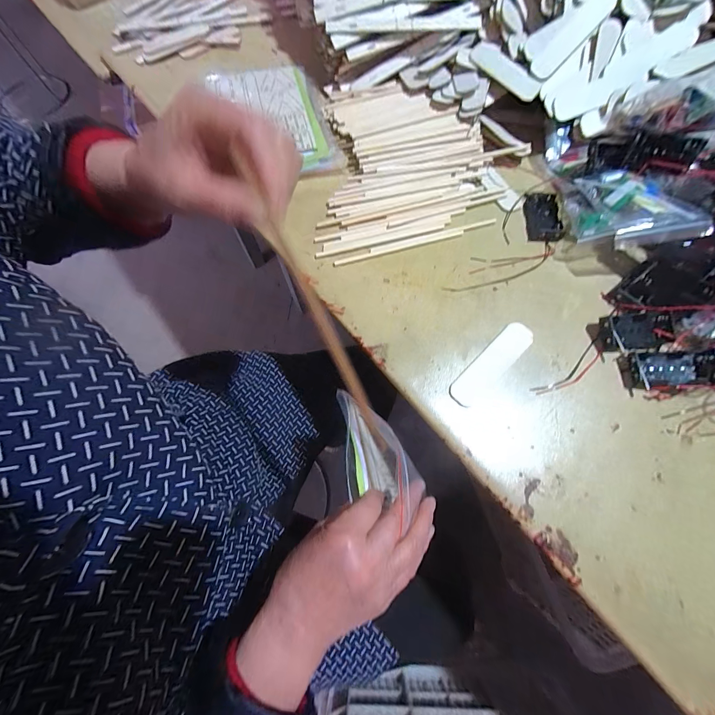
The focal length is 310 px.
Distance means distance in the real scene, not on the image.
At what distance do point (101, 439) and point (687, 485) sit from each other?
1.407 ft

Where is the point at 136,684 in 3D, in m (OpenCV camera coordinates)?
(-0.110, 0.162, 0.154)

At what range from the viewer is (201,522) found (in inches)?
7.63

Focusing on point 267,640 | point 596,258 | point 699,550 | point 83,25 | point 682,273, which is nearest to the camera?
point 267,640

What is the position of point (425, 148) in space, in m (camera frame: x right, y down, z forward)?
(0.083, -0.256, 0.379)

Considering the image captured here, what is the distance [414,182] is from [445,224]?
0.065 metres

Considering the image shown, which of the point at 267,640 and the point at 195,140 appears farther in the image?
the point at 267,640

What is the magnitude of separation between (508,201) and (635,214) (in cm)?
12.1

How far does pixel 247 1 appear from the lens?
0.519 m

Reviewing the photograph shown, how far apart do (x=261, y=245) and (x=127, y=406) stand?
112.4 cm

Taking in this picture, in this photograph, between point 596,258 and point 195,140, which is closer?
point 195,140

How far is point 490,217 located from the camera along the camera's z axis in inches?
14.12

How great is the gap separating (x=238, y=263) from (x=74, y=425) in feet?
3.882

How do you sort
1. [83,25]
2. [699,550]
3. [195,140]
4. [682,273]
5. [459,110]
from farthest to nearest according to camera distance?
[83,25]
[459,110]
[682,273]
[699,550]
[195,140]

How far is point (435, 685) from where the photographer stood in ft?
1.661

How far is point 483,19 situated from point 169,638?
0.684 metres

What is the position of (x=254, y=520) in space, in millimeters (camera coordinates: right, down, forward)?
(-117, 184, 351)

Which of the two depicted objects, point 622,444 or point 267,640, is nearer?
point 267,640

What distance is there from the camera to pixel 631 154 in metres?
0.327

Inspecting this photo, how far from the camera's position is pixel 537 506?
0.829 ft

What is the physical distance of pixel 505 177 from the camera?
1.242 feet

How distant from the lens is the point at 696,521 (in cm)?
24.7

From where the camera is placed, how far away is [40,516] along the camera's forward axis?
14.8cm
